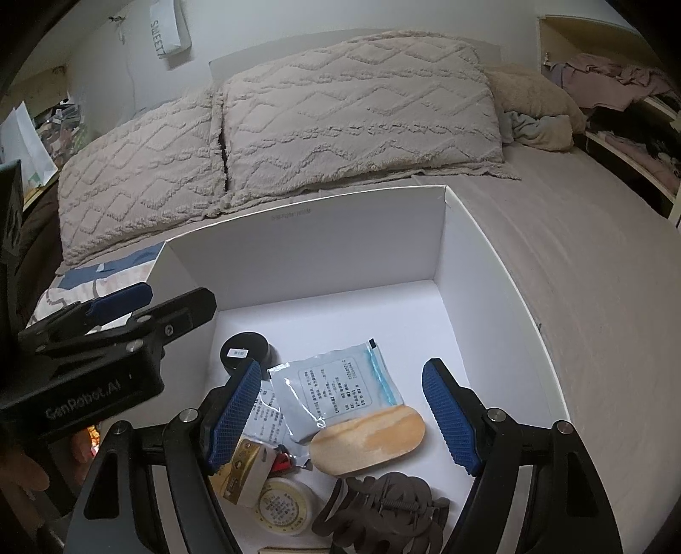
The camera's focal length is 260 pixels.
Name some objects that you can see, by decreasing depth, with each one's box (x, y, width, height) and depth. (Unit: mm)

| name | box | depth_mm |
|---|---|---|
| beige textured pillow | [223, 31, 280, 177] | 443 |
| white cardboard box | [121, 186, 447, 368] | 261 |
| black round container | [220, 332, 50, 48] | 229 |
| light blue sachet packet | [269, 339, 134, 103] | 196 |
| wooden oval block | [309, 405, 116, 71] | 160 |

